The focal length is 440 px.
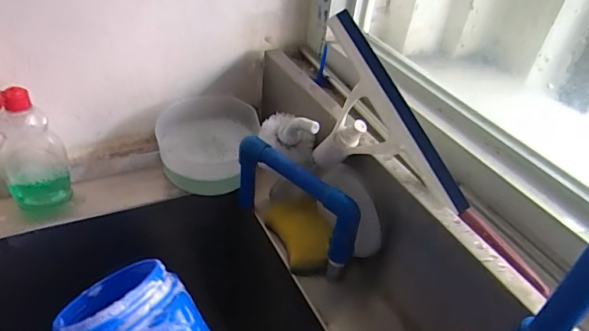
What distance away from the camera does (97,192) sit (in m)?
0.60

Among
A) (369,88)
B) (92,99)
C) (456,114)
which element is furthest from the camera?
(92,99)

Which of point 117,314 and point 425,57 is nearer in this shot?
point 117,314

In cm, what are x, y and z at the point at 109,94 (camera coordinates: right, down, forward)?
(-25.2, -9.7, 59.7)

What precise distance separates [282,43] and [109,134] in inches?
11.79

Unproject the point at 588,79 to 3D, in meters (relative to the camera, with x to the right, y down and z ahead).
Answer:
(0.528, -0.155, 0.788)

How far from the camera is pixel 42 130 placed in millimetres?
536

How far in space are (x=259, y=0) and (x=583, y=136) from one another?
652 mm

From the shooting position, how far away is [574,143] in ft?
2.74

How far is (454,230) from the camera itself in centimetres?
39.7

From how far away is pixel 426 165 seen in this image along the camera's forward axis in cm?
44.0

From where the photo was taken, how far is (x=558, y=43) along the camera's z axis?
0.76m

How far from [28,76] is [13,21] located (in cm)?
6.4

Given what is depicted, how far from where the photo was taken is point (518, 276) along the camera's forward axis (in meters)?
0.36

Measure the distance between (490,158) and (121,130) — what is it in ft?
1.61

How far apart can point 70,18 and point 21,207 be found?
242 millimetres

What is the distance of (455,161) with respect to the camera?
48.9cm

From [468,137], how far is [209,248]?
0.43 m

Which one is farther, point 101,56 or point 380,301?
point 101,56

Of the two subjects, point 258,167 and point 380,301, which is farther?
point 258,167

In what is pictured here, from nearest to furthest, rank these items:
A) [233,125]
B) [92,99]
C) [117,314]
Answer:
[117,314] → [92,99] → [233,125]

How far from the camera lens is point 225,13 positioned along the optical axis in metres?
0.60

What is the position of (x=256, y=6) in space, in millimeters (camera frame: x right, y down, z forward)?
(-55, -230, 632)
